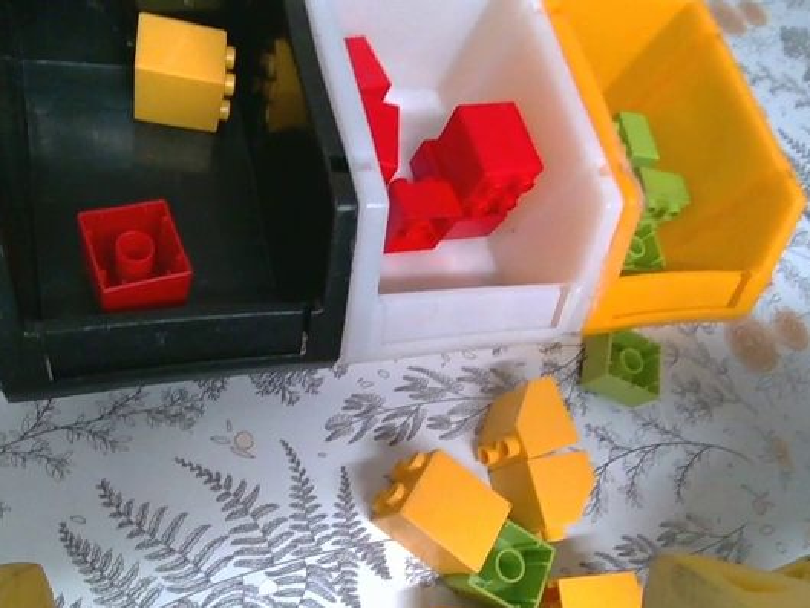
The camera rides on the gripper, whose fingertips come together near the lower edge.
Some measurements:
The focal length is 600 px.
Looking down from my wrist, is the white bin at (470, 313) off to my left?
No
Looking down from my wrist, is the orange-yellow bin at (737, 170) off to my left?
No
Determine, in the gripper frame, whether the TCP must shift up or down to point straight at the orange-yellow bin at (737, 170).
Up
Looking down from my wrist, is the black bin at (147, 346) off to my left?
Yes
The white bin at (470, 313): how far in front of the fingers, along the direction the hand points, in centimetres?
Approximately 16.8 cm
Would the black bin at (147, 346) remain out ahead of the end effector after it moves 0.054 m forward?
Yes
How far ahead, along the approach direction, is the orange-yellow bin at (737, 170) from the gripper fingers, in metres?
Approximately 0.255 m
